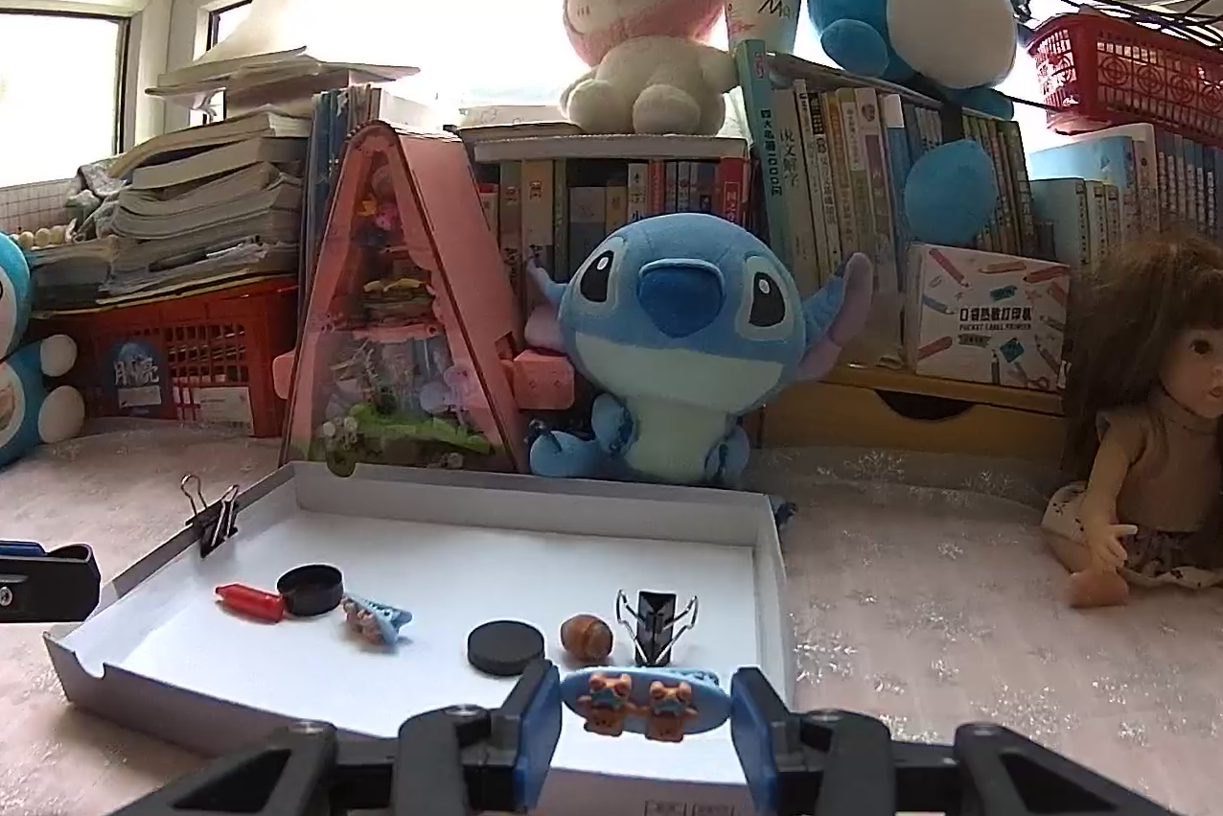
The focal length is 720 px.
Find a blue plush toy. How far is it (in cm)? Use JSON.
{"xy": [681, 314], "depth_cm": 37.9}
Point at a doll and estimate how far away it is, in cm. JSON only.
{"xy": [1182, 337], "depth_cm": 33.4}
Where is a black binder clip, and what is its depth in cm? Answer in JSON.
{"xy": [213, 523], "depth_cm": 33.8}
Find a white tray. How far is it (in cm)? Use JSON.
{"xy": [458, 548], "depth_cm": 39.0}
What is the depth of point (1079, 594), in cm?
35.2
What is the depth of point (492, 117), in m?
0.626
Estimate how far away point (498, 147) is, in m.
0.483
